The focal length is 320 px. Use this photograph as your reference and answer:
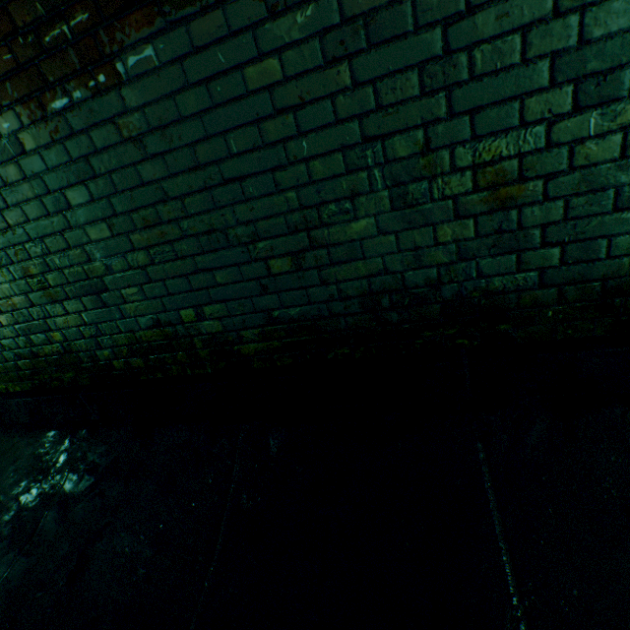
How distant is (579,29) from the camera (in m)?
0.97

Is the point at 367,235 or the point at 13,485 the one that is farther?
the point at 13,485

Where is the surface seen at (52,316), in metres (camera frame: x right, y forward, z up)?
(-1.70, 2.04, -0.01)

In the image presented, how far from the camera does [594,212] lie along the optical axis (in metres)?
1.19

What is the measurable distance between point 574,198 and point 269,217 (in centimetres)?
122

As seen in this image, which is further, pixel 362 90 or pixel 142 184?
pixel 142 184

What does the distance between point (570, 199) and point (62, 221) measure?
7.76 feet

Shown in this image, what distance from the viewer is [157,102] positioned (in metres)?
1.30

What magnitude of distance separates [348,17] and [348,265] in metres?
0.88

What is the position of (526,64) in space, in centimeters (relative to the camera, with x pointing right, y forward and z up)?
(69, 104, 82)

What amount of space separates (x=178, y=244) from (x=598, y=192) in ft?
5.92

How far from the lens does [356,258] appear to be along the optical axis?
57.5 inches

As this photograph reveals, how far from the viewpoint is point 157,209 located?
1.54m

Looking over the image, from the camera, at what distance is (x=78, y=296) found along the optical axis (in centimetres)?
192

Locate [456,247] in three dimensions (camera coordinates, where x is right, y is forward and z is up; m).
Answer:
(0.61, 1.35, 0.29)

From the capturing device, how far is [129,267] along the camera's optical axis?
5.70 ft

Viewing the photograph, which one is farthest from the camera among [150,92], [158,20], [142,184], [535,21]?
[142,184]

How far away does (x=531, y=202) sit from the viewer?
1.22 metres

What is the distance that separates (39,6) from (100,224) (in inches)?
33.0

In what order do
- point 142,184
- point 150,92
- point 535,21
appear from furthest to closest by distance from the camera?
point 142,184
point 150,92
point 535,21

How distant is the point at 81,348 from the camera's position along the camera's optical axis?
2.14m

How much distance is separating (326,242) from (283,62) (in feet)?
2.25

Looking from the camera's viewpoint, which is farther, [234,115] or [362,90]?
[234,115]
